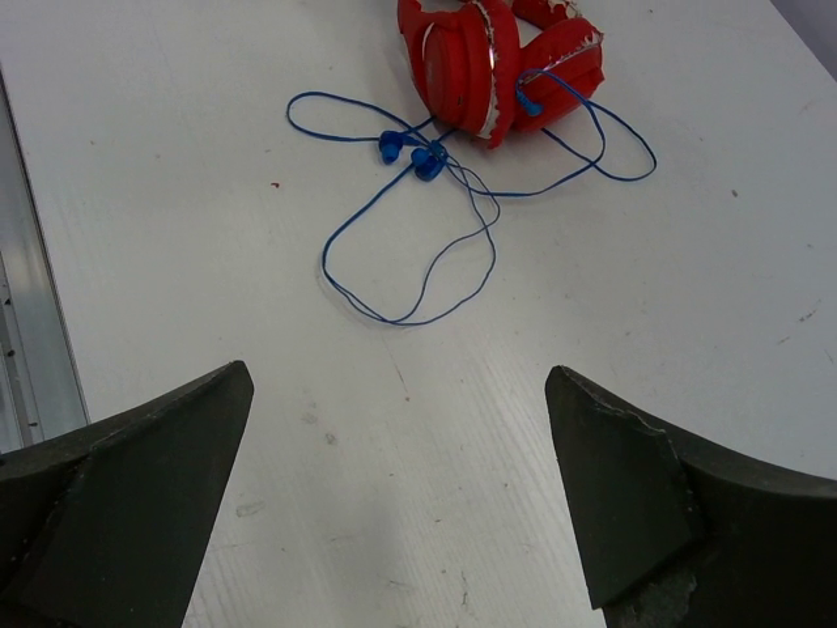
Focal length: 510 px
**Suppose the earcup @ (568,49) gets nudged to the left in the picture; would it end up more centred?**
yes

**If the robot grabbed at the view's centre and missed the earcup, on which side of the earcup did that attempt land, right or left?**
left

